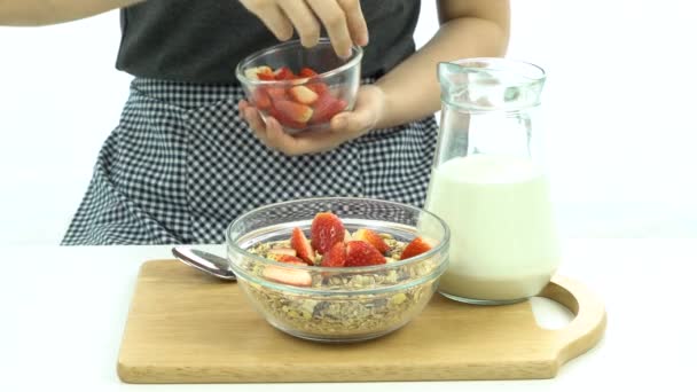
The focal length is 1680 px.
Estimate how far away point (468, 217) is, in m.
1.400
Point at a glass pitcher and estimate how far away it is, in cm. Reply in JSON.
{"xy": [493, 182], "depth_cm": 138.9}
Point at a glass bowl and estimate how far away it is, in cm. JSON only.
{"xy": [338, 287], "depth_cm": 131.4}
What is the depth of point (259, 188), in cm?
183.1
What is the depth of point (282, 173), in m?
1.829
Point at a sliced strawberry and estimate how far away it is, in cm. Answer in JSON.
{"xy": [288, 275], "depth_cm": 132.1}
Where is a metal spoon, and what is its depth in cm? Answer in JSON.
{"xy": [204, 261], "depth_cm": 150.2}
